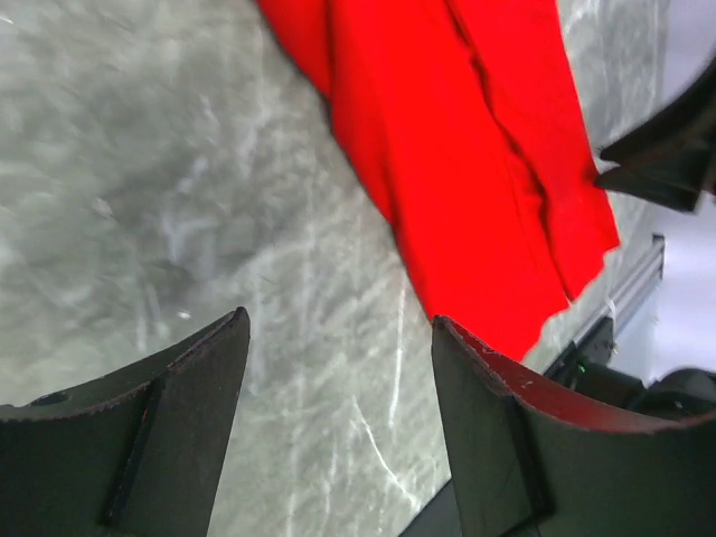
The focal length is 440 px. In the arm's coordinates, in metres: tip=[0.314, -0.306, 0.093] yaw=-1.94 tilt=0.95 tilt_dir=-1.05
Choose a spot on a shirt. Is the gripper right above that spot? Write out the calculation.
Shirt: pixel (470, 144)
Spot straight below the gripper: (235, 283)
Error right in the picture ≈ 0.158 m
Error up in the picture ≈ 0.072 m
Picture right, in the arm's axes = (cos(yaw), sin(yaw)) = (cos(-1.94), sin(-1.94)) = (-0.361, -0.933)
Picture up, in the arm's axes = (-sin(yaw), cos(yaw)) = (0.933, -0.361)
Move = error right × picture right + error up × picture up = 0.158 × (-0.361, -0.933) + 0.072 × (0.933, -0.361) = (0.010, -0.173) m
Goal = tip + move = (0.314, -0.306) + (0.010, -0.173) = (0.324, -0.479) m
Length of the move = √(0.010² + (-0.173)²) = 0.173 m
Lined up (within 0.02 m)? 0.173 ≥ 0.02, so no
